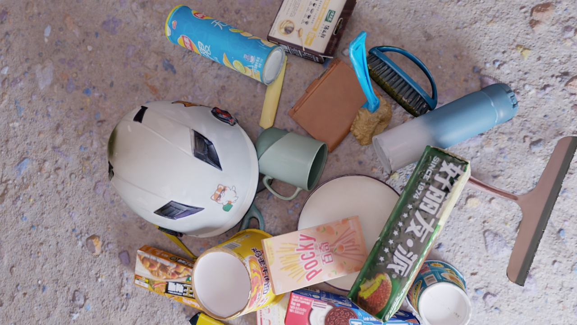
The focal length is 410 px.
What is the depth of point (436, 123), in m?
0.60
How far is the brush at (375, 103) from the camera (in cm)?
59.7
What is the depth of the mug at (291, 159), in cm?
69.2
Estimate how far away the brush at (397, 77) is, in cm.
67.4
